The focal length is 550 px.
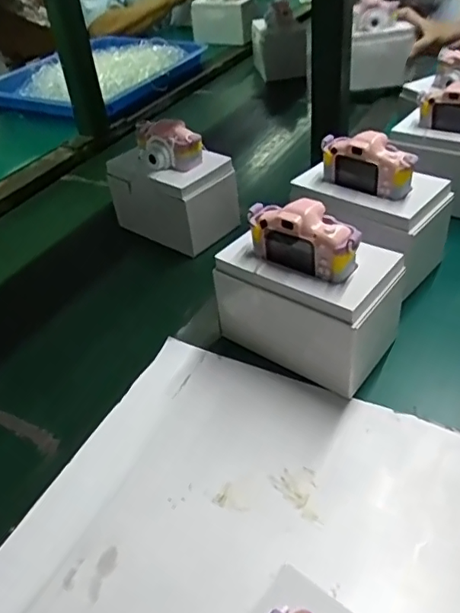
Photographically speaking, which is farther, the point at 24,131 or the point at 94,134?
the point at 24,131

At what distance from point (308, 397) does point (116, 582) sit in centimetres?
20.5

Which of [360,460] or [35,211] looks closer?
[360,460]

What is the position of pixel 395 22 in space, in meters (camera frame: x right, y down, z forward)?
(0.299, -0.513, 0.970)

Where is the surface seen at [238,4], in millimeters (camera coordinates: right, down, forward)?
(21, -727, 1295)

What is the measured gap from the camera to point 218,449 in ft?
1.456

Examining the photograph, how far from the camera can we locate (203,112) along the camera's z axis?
47.41 inches

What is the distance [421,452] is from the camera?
42.0 centimetres

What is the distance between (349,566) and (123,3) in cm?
152.7

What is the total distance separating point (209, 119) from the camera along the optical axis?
1.206 meters

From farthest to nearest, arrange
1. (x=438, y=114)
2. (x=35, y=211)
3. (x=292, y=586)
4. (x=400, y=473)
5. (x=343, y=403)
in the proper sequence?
(x=35, y=211), (x=438, y=114), (x=343, y=403), (x=400, y=473), (x=292, y=586)

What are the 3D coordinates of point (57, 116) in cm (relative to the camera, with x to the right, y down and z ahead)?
(-32.7, -36.0, 102.6)

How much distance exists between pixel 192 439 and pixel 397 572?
0.179m

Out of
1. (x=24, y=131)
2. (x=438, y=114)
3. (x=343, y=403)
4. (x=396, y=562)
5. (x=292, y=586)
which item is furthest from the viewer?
(x=24, y=131)

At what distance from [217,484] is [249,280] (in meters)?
0.165

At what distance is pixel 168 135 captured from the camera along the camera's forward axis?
2.085ft

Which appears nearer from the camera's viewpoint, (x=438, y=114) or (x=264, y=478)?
(x=264, y=478)

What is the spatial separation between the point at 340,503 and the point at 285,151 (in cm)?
62.3

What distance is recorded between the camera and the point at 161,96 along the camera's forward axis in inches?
43.39

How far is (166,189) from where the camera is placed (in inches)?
24.79

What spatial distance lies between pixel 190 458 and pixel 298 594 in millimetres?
188

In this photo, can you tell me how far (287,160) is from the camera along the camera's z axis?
901 millimetres

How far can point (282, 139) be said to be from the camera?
88.4cm
